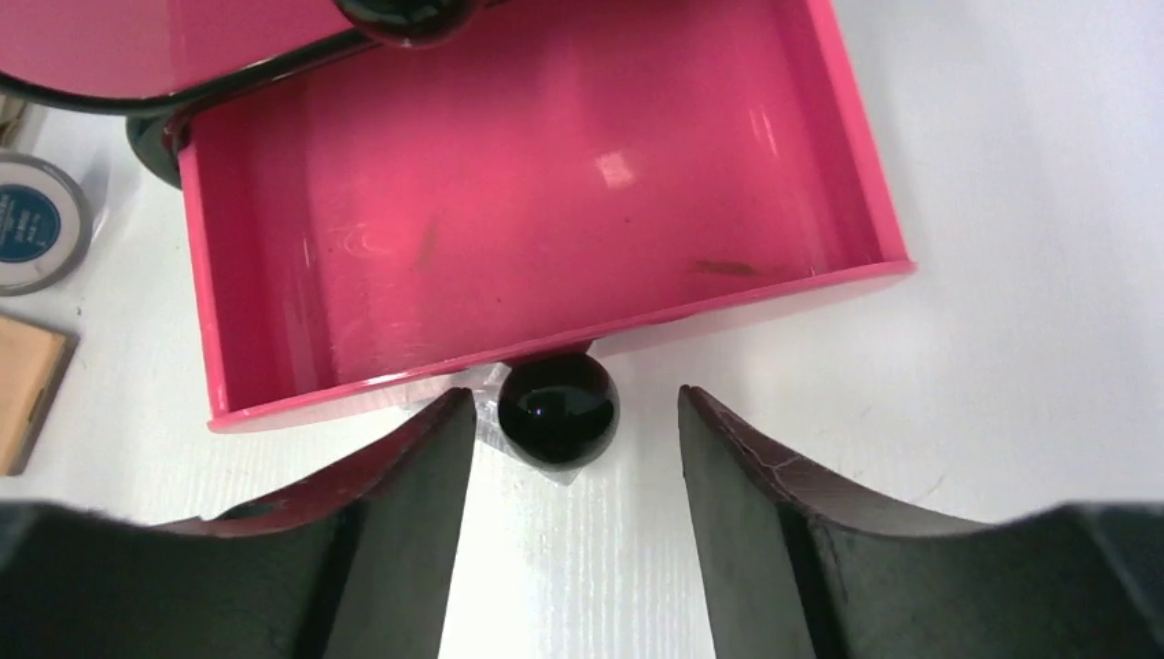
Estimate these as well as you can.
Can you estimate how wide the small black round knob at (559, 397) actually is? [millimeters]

29

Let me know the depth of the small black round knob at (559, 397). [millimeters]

144

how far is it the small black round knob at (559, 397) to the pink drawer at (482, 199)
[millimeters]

70

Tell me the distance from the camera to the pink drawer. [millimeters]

178

